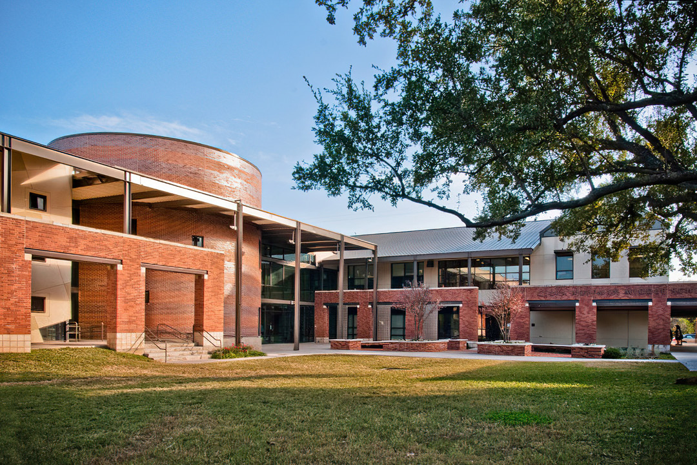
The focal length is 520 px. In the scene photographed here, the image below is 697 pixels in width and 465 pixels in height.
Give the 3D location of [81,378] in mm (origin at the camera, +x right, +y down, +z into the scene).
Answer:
(-7104, 3891, 13945)

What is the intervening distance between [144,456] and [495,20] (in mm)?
9316

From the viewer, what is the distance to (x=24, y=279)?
57.7ft

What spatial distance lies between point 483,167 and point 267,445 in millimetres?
8059

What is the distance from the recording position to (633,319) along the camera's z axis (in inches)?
1377

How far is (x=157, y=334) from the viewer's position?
2717cm

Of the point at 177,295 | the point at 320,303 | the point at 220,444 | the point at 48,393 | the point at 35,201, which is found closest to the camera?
the point at 220,444

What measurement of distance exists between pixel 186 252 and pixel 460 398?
17.2 metres

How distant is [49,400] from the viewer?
10.1 m

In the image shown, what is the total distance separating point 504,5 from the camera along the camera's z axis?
396 inches

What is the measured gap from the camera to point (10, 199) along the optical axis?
1791 centimetres

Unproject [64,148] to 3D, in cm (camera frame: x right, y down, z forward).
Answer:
(-1558, -458, 2870)

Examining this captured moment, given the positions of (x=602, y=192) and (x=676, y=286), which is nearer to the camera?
(x=602, y=192)

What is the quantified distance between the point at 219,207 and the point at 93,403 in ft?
61.6

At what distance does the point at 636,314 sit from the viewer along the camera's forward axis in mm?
34938

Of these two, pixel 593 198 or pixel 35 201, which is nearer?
pixel 593 198

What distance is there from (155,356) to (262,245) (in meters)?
16.6

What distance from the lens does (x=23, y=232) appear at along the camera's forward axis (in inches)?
698

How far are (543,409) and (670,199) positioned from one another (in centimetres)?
726

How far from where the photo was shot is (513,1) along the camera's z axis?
9828mm

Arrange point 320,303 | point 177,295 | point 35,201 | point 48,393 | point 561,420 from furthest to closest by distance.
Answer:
point 320,303
point 177,295
point 35,201
point 48,393
point 561,420

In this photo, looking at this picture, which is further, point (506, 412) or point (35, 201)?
point (35, 201)

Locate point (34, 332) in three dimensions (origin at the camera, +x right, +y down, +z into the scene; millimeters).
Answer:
(-13073, 4178, 21812)
